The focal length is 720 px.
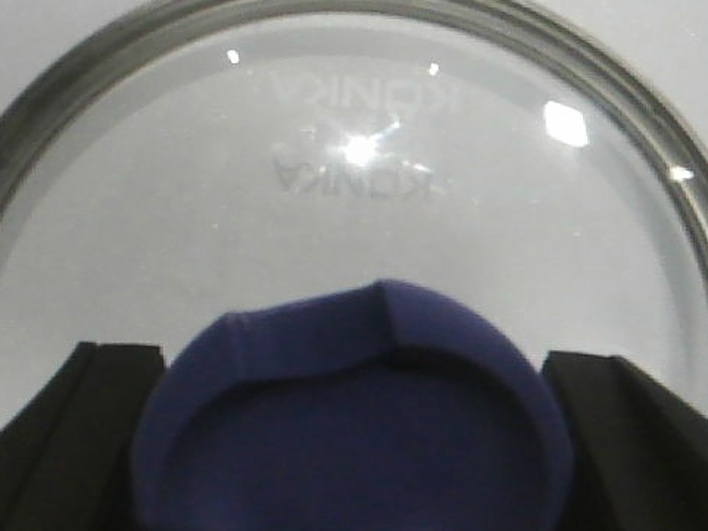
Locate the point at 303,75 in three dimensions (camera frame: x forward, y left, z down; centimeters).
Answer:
(15.2, 1.1, -4.0)

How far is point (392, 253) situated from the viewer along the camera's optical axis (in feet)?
0.52

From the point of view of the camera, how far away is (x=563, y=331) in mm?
160

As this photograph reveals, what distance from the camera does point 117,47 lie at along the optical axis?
0.14m

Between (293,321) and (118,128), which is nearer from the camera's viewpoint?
(293,321)

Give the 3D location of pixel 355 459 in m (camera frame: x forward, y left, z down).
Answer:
(0.083, 0.000, 0.022)

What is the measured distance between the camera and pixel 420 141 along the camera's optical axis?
15.5cm

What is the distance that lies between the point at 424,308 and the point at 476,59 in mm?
86

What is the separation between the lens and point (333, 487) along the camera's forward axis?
82 mm

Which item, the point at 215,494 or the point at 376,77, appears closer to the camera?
the point at 215,494

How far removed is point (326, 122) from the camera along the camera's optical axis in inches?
6.05

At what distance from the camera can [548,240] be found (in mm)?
158

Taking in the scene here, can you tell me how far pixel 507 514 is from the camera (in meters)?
0.08

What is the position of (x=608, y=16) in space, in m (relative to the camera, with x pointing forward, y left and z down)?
(0.154, -0.055, -0.053)

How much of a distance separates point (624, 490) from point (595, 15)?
0.11m

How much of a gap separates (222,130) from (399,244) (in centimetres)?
4.5

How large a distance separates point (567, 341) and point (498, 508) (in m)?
0.08

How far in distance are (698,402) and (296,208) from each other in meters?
0.10

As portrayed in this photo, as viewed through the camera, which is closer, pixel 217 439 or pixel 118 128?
pixel 217 439

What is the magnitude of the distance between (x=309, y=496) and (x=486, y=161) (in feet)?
0.31

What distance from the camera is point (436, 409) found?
85 millimetres
